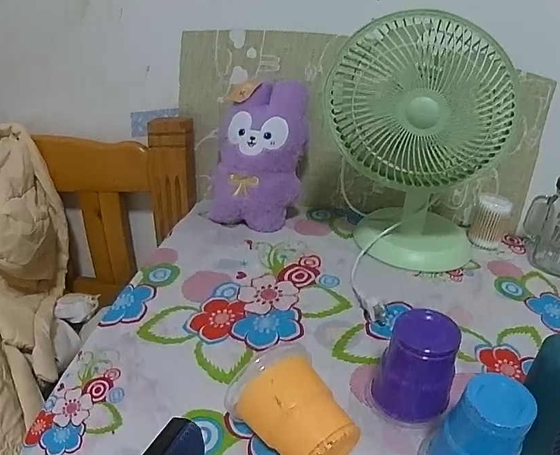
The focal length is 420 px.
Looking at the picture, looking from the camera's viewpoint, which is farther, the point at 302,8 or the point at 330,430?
the point at 302,8

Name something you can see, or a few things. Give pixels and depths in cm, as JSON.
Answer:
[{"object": "purple cup", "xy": [418, 365], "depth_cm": 27.9}, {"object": "wooden chair", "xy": [111, 194], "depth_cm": 71.9}, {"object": "orange cup", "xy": [295, 416], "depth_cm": 25.5}, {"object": "green desk fan", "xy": [422, 132], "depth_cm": 41.8}, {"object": "purple plush toy", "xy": [261, 153], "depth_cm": 58.7}, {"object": "cotton swab box", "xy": [490, 221], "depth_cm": 57.9}]

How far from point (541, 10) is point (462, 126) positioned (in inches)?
12.77

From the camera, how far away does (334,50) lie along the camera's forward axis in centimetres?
59.9

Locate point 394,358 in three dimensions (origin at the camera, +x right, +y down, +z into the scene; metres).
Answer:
(0.084, 0.097, 0.295)

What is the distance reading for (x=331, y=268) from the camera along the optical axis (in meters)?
0.529

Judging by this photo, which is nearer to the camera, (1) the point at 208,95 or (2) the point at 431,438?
(2) the point at 431,438

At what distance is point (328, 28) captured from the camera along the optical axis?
23.14 inches

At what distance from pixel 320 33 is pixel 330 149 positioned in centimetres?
18.8

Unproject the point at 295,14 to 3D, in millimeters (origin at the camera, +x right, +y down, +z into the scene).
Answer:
(6, -326, 588)

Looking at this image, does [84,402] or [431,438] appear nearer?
[431,438]

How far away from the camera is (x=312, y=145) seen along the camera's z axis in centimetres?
66.7

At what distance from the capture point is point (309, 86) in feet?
2.064

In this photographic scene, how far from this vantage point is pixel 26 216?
0.607 meters

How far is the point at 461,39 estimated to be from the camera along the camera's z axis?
37.9cm

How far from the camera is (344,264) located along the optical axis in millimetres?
538

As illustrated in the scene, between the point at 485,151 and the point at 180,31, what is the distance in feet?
1.642

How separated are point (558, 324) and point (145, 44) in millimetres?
744
